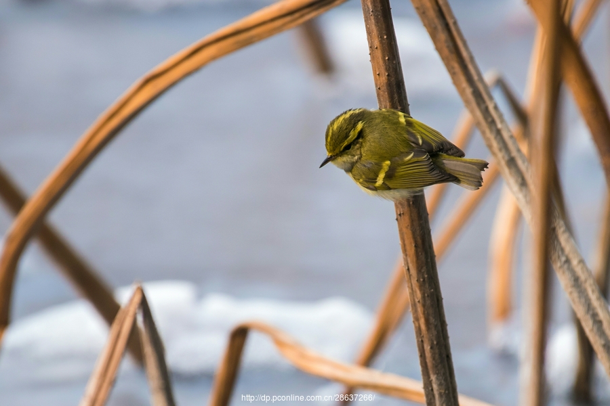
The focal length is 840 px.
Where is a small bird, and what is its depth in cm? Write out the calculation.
Pixel: (396, 154)
Edge pixels: (327, 135), (481, 176)
Size in the image = sqrt((481 - 327)**2 + (176 - 135)**2) = 159 px
Actual size ~ 8.8 cm
Depth = focal length * actual size / size in the image = 840 * 8.8 / 159 = 46.5 cm
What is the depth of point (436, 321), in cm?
44.5
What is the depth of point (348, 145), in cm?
48.3
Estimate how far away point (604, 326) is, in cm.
44.4
